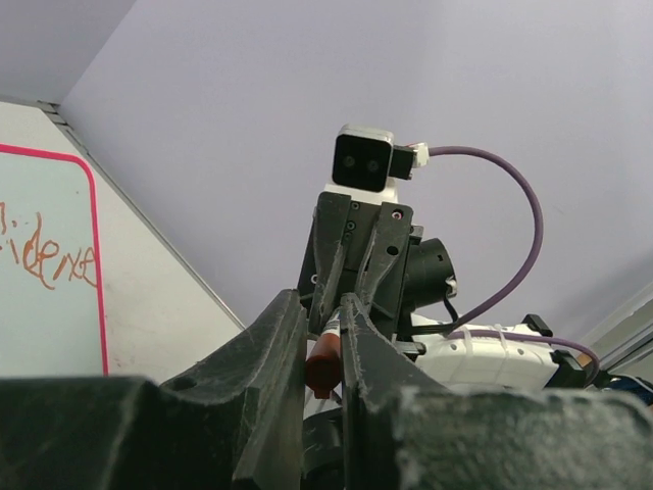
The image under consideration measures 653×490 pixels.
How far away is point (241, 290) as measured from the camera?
86.2cm

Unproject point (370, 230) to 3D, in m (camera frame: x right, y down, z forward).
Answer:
(0.031, -0.010, 0.304)

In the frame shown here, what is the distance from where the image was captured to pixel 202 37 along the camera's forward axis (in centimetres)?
80.4

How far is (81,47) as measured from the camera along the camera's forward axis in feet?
2.687

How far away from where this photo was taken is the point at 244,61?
0.794 metres

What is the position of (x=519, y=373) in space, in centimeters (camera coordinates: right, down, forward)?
(20.2, 13.4, 45.3)

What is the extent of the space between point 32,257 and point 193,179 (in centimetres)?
53.2

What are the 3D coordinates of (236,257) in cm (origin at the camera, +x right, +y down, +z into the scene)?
(-17.3, 2.5, 85.4)

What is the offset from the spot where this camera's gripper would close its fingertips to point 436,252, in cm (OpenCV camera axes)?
(9.6, -1.2, 22.8)

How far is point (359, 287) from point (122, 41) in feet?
2.693

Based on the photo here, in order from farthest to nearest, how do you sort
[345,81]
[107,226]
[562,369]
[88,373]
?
[345,81] → [107,226] → [562,369] → [88,373]

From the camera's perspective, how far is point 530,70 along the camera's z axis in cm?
69.5

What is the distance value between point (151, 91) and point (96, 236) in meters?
0.532

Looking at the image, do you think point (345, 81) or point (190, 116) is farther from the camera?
point (190, 116)

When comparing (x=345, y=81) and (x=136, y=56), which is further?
(x=136, y=56)

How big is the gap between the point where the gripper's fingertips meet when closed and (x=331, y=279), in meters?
0.097

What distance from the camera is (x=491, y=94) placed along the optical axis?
28.07 inches

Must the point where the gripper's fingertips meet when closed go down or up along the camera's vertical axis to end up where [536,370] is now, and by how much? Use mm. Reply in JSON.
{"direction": "down", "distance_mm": 113}

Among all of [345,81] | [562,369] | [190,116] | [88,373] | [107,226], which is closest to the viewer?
[88,373]

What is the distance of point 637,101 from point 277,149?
1.931 feet

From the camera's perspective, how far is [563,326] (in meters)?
0.746

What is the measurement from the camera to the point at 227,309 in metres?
0.819

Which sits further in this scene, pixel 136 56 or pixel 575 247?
pixel 136 56

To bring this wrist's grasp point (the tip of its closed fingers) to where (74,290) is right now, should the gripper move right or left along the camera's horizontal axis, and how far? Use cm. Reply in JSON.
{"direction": "left", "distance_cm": 21.3}

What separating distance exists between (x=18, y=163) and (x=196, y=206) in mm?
529

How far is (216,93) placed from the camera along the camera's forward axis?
0.814m

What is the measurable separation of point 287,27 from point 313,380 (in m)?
0.763
